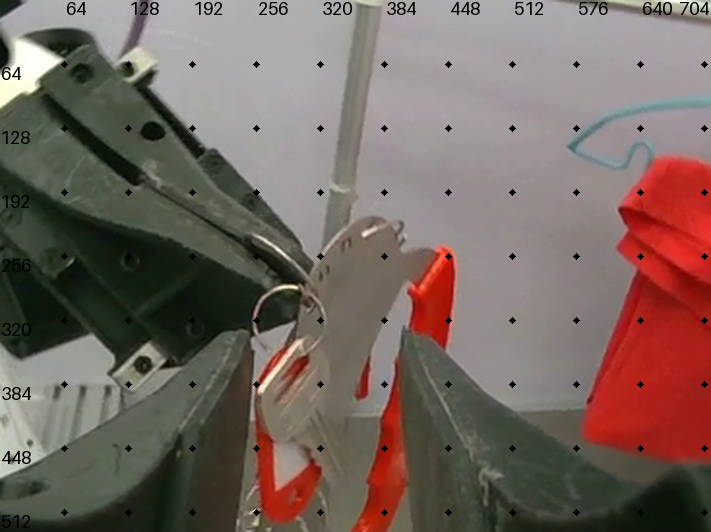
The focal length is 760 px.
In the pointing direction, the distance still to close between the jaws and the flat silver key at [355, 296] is 0.036 meters.
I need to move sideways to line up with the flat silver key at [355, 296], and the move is 0.008 meters right.
